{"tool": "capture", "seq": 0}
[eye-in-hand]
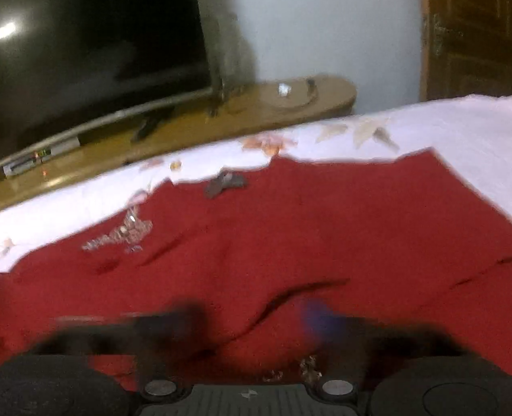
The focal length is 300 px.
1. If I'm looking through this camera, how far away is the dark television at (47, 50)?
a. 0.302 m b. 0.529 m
b
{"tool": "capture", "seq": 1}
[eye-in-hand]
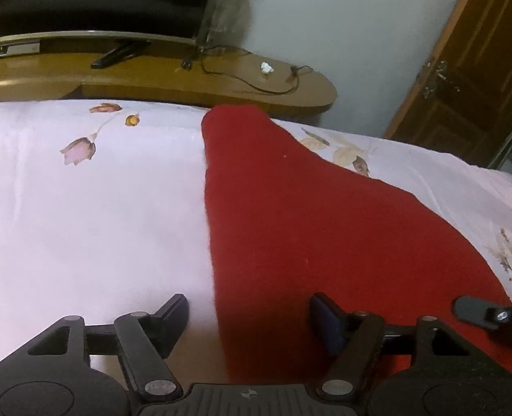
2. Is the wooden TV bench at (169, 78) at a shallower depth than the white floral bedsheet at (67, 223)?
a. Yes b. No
b
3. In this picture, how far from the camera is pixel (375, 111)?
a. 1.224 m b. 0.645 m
a
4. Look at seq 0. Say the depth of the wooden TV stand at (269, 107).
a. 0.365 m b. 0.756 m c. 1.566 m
b
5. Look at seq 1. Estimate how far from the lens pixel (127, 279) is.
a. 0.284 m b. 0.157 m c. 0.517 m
b
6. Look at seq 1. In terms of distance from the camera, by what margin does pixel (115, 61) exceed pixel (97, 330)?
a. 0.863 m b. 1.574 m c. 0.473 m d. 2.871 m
c
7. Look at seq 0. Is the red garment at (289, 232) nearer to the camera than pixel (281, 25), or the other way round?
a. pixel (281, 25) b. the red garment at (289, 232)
b
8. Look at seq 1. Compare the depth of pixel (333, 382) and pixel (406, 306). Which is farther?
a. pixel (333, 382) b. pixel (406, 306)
b
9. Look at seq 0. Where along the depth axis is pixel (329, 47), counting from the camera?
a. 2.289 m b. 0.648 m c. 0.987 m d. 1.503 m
c
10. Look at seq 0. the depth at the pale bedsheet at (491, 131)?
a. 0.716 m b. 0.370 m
b
